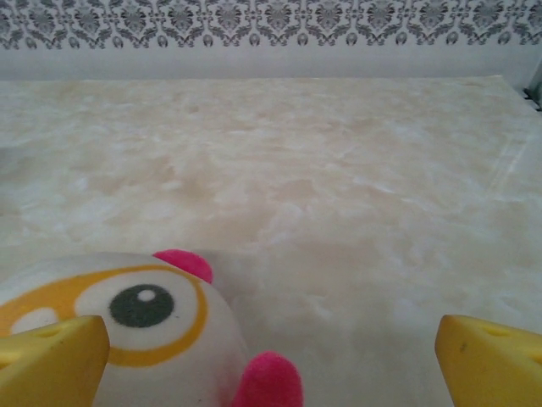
Tell me which way, left or right, the TCP should go for the plush toy. Return JSON. -> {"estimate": "left"}
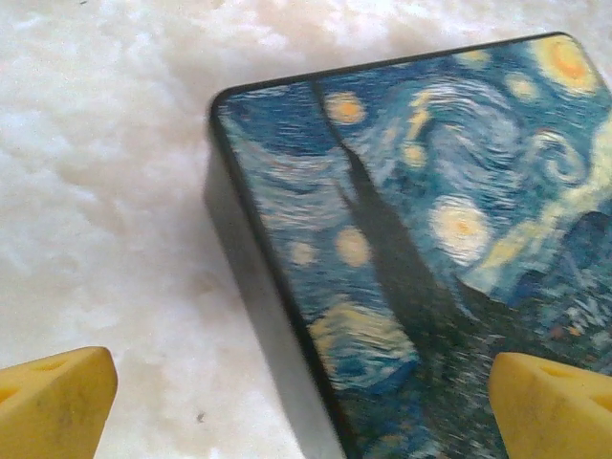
Tell me which way, left or right, the TCP should go for the starry-night tin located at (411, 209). Return JSON. -> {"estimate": "right"}
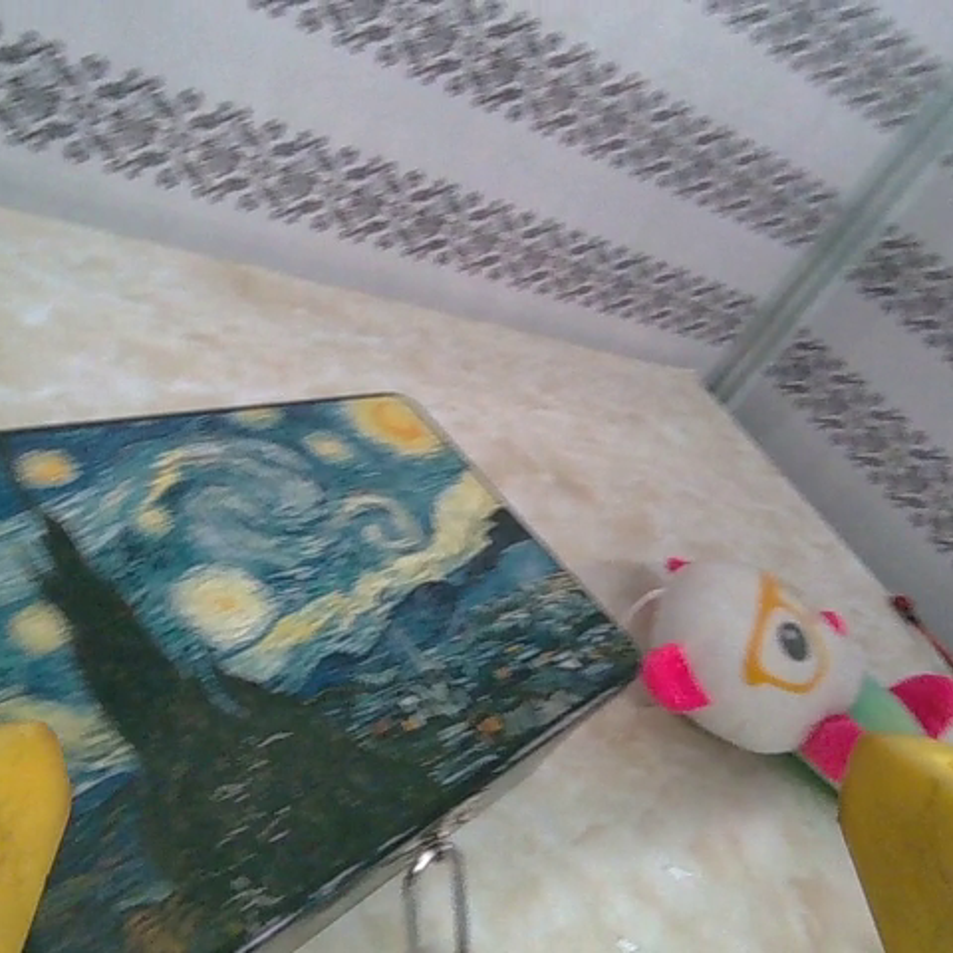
Tell me which way, left or right, the TCP should go for the plush toy. Return JSON. -> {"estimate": "right"}
